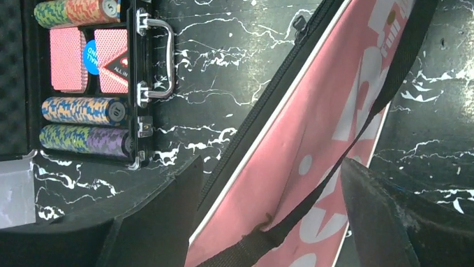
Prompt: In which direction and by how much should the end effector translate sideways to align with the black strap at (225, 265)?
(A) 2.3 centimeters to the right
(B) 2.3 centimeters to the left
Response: (B)

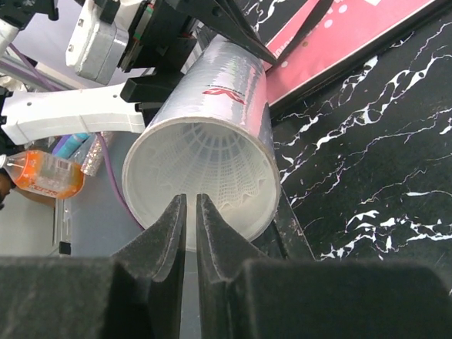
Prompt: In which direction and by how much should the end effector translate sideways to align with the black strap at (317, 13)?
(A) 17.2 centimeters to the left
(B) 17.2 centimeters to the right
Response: (B)

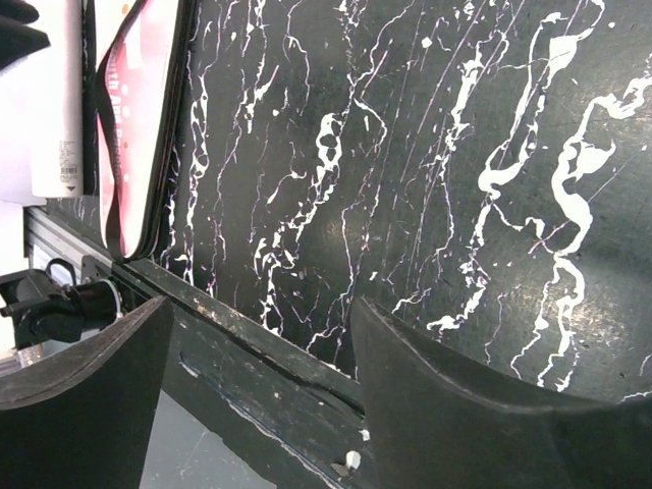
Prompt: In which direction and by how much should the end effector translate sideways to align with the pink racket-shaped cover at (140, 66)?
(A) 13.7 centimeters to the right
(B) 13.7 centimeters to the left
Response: (B)

